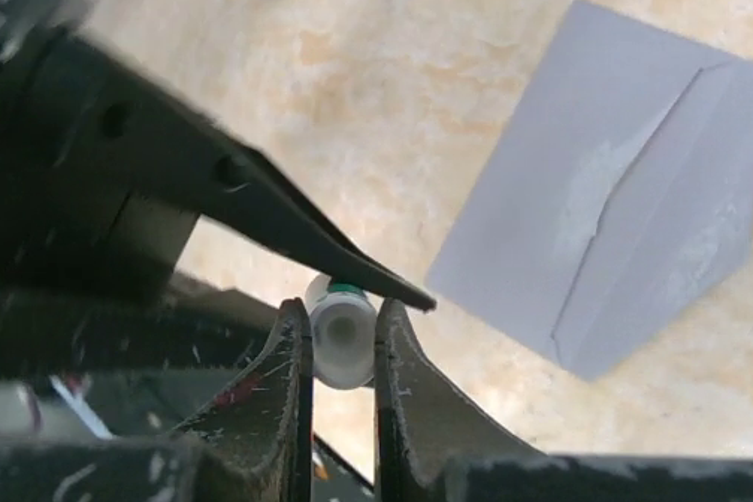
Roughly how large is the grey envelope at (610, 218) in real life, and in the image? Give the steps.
Real span ~ 21.9 cm
Opposite edges: (539, 352), (704, 46)
Span in pixels = sqrt((704 - 539)**2 + (352 - 46)**2) = 348 px
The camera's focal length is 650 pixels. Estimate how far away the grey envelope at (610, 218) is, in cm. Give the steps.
Distance = focal length * real span / span in pixels = 650 * 21.9 / 348 = 40.9 cm
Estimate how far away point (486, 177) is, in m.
0.447
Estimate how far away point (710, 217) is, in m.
0.386
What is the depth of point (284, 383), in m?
0.093
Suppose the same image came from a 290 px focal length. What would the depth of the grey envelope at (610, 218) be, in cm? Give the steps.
Distance = focal length * real span / span in pixels = 290 * 21.9 / 348 = 18.2 cm
